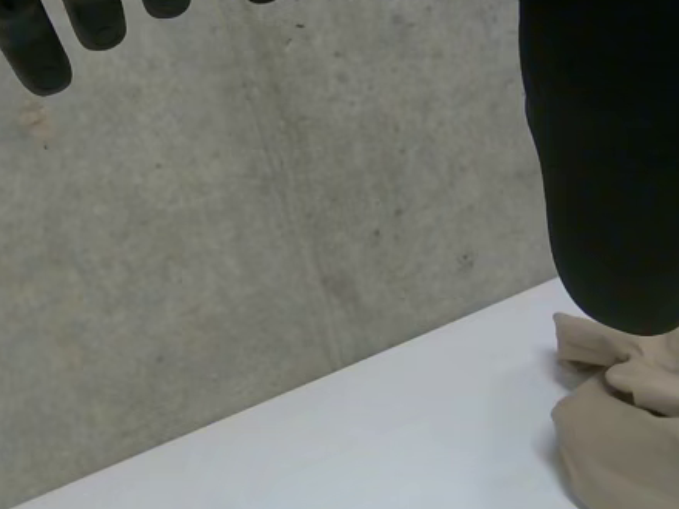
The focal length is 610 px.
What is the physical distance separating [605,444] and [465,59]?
0.502 metres

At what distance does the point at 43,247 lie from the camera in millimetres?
646

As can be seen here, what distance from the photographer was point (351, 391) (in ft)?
2.419

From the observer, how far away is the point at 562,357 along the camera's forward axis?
26.95 inches

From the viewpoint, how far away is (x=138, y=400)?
2.317ft

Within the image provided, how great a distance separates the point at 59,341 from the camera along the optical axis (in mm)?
666

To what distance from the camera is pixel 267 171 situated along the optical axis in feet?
2.376

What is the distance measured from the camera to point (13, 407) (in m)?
0.658

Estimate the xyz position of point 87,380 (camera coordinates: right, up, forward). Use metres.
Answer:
(-0.292, -0.146, 0.683)

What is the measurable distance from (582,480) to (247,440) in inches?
13.73

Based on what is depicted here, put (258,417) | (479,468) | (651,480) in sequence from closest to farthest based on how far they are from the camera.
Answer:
(651,480) < (479,468) < (258,417)

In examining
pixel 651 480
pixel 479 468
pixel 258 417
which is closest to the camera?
pixel 651 480

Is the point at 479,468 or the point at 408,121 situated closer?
the point at 479,468

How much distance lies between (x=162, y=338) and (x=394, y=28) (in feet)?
1.560

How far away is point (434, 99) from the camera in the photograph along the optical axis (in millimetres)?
789

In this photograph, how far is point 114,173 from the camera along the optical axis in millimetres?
661

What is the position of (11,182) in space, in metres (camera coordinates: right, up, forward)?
(-0.356, 0.078, 0.624)

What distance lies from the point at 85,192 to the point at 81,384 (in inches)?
8.79

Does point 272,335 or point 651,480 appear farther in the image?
point 272,335

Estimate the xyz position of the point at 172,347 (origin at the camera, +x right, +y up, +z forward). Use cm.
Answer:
(-20.0, -11.1, 71.3)

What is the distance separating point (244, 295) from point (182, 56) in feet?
0.954

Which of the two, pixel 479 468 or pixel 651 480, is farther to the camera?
pixel 479 468

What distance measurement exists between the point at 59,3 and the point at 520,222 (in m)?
0.644
